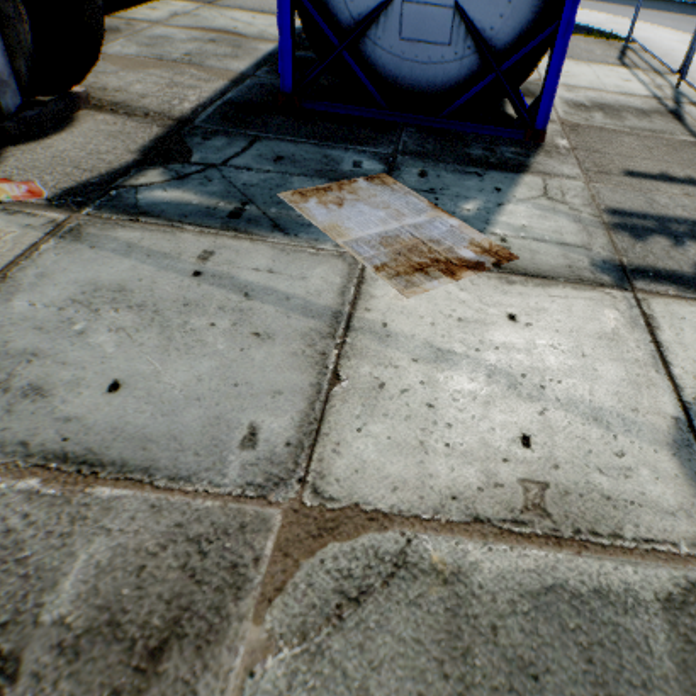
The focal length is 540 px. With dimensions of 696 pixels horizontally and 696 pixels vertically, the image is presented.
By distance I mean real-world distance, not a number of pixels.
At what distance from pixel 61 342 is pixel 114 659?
5.54ft

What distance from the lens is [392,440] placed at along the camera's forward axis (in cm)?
248

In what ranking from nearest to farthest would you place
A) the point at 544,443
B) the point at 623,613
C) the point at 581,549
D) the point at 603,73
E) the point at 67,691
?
the point at 67,691, the point at 623,613, the point at 581,549, the point at 544,443, the point at 603,73

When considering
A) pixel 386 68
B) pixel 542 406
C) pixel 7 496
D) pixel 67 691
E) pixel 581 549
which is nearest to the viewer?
pixel 67 691

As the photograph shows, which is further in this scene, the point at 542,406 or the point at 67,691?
the point at 542,406

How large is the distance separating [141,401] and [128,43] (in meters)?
6.88

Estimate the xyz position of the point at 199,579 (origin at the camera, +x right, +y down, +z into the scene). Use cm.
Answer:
(-51, 82, 197)

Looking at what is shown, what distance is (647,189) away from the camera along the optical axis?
5.04 meters

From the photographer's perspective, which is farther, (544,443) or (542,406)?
(542,406)

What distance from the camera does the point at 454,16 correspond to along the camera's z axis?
5.35 m

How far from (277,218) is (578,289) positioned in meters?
2.22

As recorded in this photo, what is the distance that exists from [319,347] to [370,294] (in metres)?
0.61

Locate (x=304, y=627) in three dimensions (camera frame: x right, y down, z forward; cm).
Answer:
(-14, 94, 184)

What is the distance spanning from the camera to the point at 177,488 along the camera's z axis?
7.45 feet

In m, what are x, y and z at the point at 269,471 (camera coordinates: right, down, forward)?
(-0.32, 0.52, 2.34)

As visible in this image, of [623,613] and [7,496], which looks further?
[7,496]

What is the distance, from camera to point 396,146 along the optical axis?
214 inches

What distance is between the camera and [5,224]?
3.83 metres

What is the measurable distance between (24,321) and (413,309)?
208cm

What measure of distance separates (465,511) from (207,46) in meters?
7.88

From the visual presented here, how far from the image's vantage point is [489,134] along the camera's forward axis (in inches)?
234

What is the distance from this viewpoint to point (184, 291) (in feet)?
11.0

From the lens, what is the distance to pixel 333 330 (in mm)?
3106
